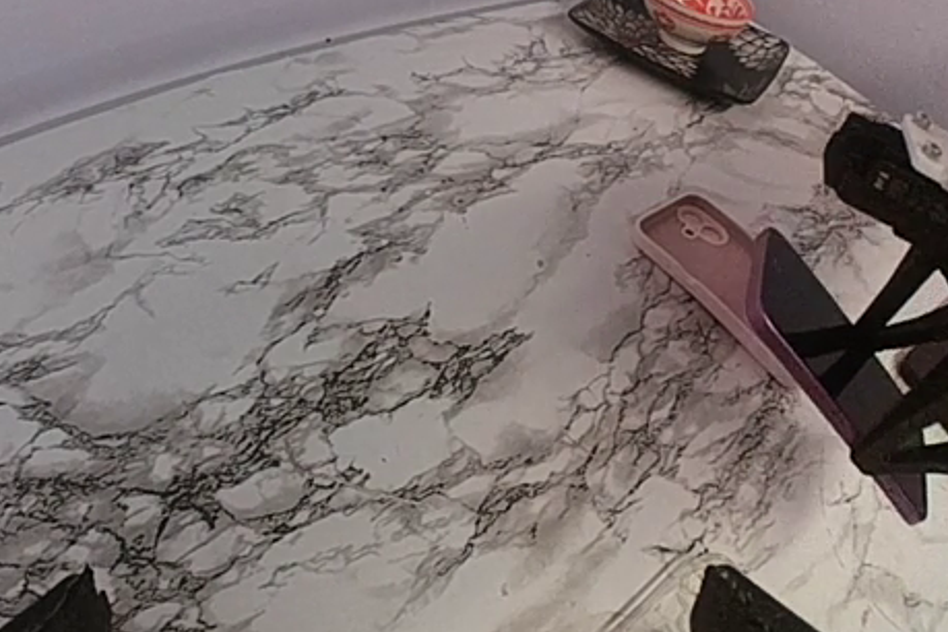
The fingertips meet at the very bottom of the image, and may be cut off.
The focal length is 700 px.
What is the distance that the fingertips are from the phone at <790, 302>, in metres?

0.244 meters.

